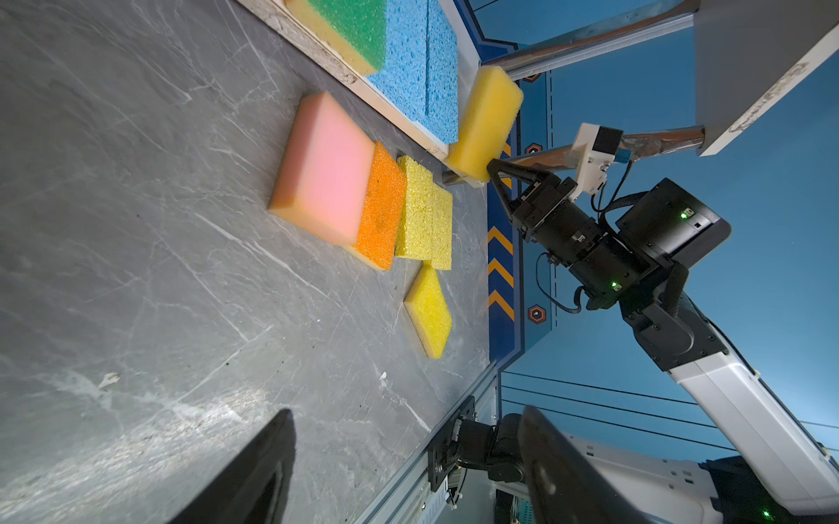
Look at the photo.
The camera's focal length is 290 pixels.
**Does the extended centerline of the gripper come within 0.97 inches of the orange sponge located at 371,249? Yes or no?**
no

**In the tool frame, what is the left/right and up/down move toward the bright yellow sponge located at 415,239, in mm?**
right by 13 millimeters, then down by 66 millimeters

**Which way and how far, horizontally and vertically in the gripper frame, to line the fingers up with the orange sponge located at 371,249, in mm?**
left by 34 millimeters, then down by 41 millimeters

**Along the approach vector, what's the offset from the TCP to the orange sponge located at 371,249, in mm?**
212 millimeters

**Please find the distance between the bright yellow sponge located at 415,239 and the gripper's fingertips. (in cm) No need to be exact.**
30 centimeters

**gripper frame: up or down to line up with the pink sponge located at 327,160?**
up

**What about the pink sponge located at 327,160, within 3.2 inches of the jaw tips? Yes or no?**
no

